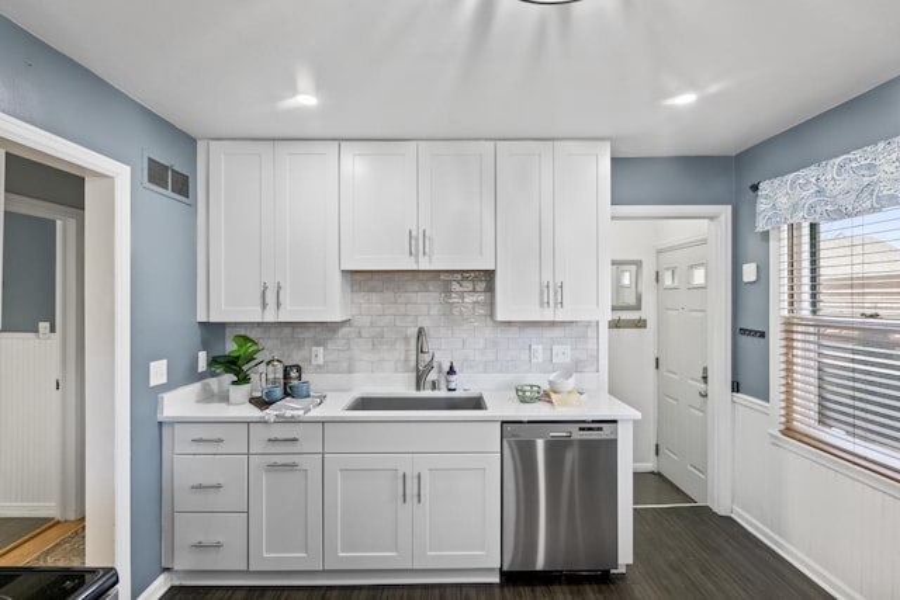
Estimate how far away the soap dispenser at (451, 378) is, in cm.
306.4
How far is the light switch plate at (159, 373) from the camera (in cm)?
247.3
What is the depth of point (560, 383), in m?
2.80
